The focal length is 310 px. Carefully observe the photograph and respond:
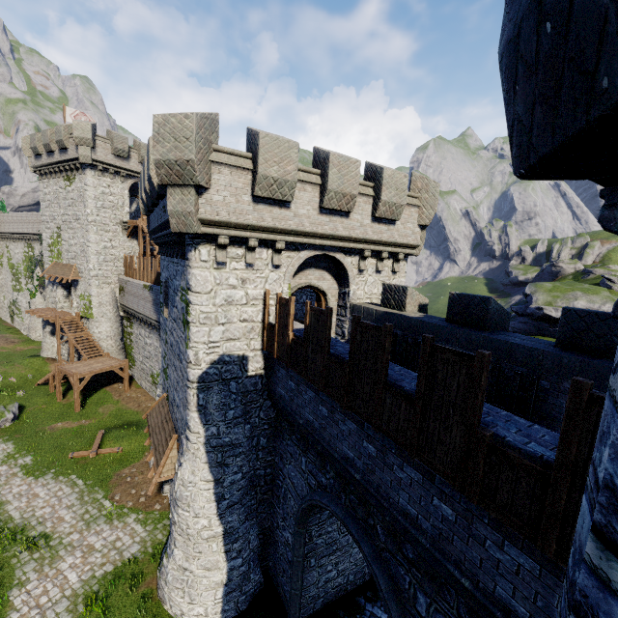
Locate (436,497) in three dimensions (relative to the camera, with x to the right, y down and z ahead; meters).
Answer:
(2.23, 3.28, 5.38)

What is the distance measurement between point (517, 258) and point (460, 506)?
285 ft

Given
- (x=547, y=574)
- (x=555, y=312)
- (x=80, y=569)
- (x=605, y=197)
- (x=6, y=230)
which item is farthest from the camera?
(x=6, y=230)

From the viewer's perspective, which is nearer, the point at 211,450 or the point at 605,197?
the point at 605,197

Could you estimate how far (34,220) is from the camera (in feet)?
127

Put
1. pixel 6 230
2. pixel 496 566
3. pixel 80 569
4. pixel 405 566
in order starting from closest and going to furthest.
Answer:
pixel 496 566 < pixel 405 566 < pixel 80 569 < pixel 6 230

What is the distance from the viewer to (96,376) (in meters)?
29.6

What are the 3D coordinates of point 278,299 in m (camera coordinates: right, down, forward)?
(-1.00, -0.30, 10.14)

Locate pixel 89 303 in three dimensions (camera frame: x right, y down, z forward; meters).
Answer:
(-20.93, -0.51, 29.44)

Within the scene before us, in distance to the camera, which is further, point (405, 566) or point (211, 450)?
point (211, 450)

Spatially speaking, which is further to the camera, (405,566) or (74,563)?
(74,563)

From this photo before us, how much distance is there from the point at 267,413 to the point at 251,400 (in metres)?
0.99

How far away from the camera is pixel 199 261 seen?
995 centimetres

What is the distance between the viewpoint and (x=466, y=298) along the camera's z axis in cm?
930

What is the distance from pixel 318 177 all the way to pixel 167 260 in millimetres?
8450

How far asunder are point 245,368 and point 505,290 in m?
81.3

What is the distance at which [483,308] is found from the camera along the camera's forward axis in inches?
350

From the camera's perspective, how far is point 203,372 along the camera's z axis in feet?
34.7

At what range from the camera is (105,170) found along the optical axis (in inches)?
1122

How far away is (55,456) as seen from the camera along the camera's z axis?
19.6m

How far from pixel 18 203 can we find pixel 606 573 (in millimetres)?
109706

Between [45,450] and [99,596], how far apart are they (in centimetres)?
1231

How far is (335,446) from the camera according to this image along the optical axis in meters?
7.98
